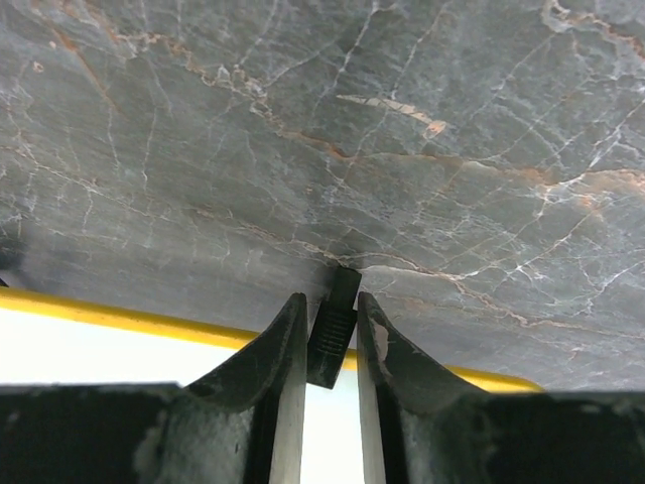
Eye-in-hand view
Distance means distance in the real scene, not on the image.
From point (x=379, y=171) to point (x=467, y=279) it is 6.1 centimetres.
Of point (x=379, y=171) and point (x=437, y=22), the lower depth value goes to point (x=437, y=22).
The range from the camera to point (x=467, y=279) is 14.8 centimetres.
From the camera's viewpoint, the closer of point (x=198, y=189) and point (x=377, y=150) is point (x=377, y=150).
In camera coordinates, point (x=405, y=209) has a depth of 12.0 centimetres.
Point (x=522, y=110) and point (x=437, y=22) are 2.6 centimetres apart.
